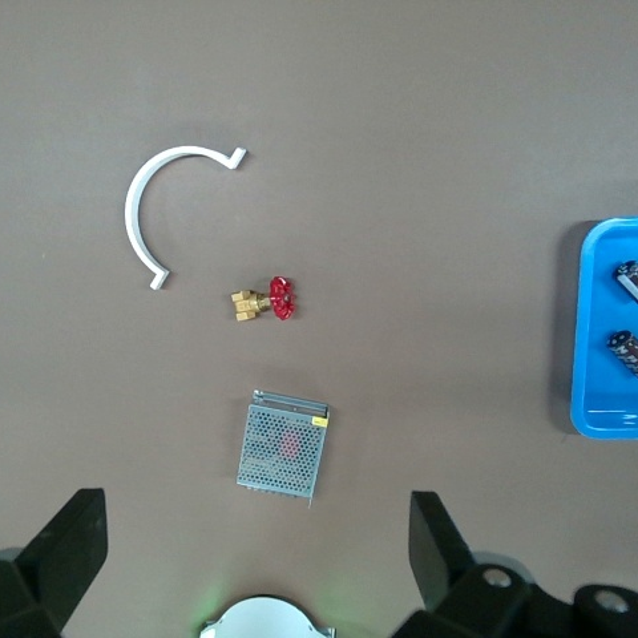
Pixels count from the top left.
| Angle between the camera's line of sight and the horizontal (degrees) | 80° |
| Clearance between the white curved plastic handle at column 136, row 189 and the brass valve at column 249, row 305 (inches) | 3.1 in |
